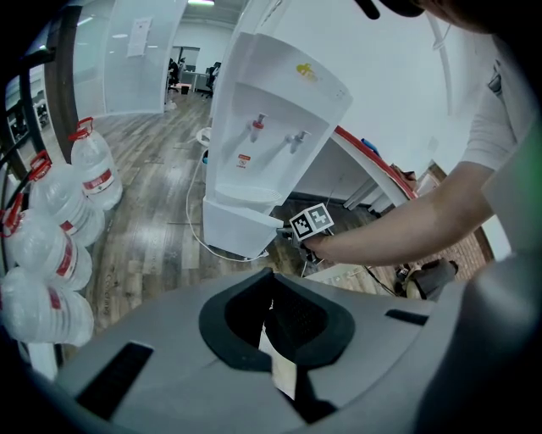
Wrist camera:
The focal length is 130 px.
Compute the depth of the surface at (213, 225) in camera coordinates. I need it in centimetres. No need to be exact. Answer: I'd say 51 centimetres.
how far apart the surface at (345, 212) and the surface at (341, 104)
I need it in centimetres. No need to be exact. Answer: Just about 159 centimetres.
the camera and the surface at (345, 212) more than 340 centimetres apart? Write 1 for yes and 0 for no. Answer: 0
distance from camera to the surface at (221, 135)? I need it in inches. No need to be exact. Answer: About 10 inches.
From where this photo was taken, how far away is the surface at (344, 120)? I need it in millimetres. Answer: Maybe 668 millimetres.
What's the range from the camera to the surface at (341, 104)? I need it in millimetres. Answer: Around 229 millimetres.
